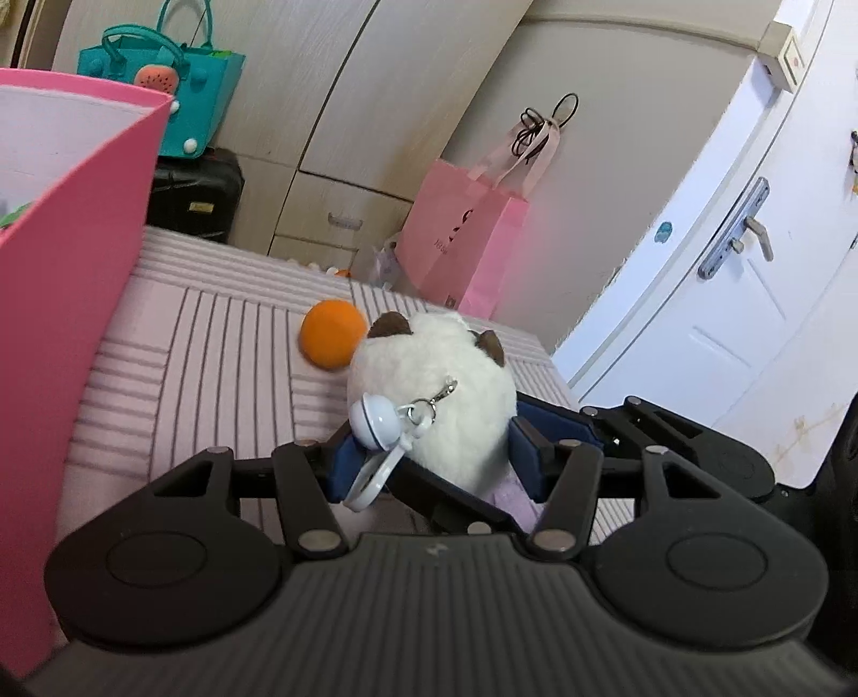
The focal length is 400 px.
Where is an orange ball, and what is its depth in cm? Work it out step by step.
Position in the image: (333, 340)
Edges: (313, 365), (348, 301)
Apparent size = sqrt((348 - 313)^2 + (365 - 301)^2) = 73 px
Physical size ≈ 4.3 cm
Distance from the camera = focal length * physical size / apparent size = 400 * 4.3 / 73 = 23.6 cm
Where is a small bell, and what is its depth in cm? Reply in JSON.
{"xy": [376, 424], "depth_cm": 12.2}
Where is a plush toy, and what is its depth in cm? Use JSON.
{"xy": [435, 402], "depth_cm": 13.5}
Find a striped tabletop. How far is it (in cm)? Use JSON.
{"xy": [215, 343], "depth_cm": 20.1}
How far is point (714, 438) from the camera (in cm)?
14.0
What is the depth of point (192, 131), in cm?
55.3
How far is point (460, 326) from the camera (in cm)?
17.0
